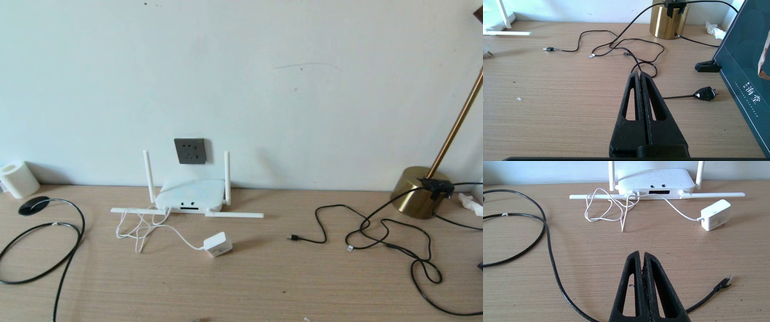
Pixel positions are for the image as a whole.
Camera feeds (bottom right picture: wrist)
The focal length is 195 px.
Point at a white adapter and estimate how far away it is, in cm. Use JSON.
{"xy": [715, 214], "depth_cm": 41.0}
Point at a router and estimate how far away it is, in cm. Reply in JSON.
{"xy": [655, 181], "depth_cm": 50.9}
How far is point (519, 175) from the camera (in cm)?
60.2
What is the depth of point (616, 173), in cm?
58.0
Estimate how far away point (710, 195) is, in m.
0.500
